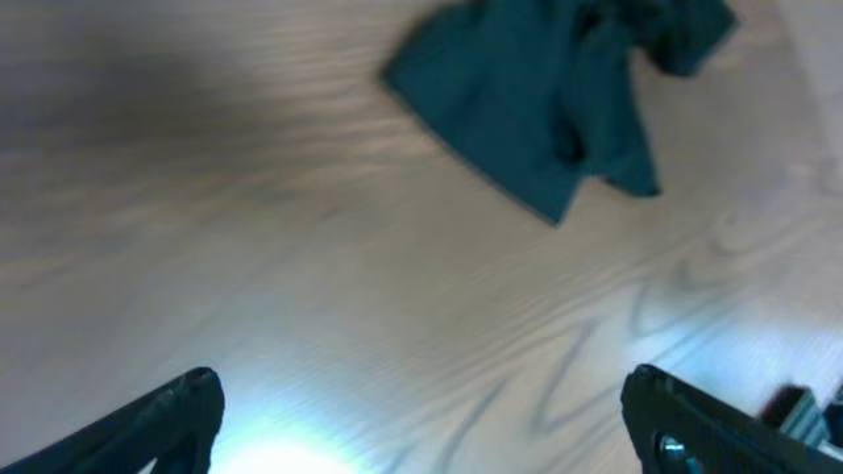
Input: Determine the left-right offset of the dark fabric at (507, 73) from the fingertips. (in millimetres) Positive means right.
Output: +68
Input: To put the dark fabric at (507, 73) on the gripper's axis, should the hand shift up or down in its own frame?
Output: up
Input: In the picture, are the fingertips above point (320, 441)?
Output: yes
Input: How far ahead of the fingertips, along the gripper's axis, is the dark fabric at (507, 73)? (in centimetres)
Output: 30
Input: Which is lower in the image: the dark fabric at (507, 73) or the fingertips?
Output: the fingertips
